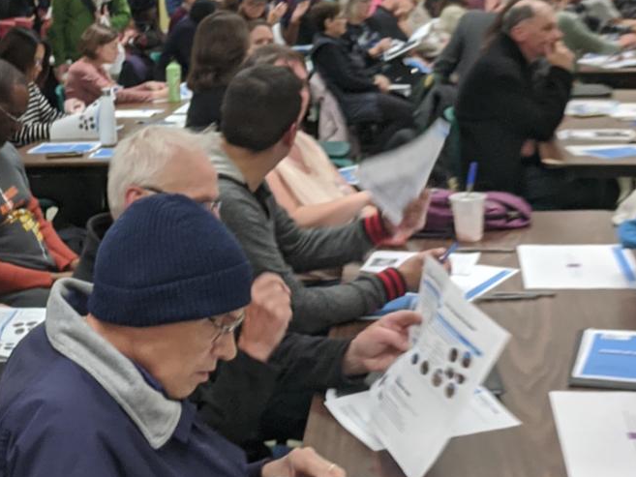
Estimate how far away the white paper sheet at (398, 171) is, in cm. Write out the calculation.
Edges: (443, 117), (377, 208)
Actual size ≈ 26.6 cm
Size in the image = √((443 − 377)² + (208 − 117)²) = 112 px
Focal length ≈ 1230 px
Depth = focal length × actual size ÷ size in the image = 1230 × 26.6 ÷ 112 = 292.1 cm
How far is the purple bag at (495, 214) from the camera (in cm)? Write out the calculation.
Edges: (427, 212), (531, 220)
Actual size ≈ 29.4 cm
Size in the image = √((531 − 427)² + (220 − 212)²) = 104 px
Depth = focal length × actual size ÷ size in the image = 1230 × 29.4 ÷ 104 = 347.7 cm
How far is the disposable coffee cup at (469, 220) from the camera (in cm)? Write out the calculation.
Edges: (467, 191), (467, 244)
Actual size ≈ 14.2 cm
Size in the image = 244 − 191 = 53 px
Depth = focal length × actual size ÷ size in the image = 1230 × 14.2 ÷ 53 = 329.5 cm
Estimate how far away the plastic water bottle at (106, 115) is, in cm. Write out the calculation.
Edges: (103, 93), (109, 147)
Actual size ≈ 23.6 cm
Size in the image = √((109 − 103)² + (147 − 93)²) = 54 px
Depth = focal length × actual size ÷ size in the image = 1230 × 23.6 ÷ 54 = 537.6 cm
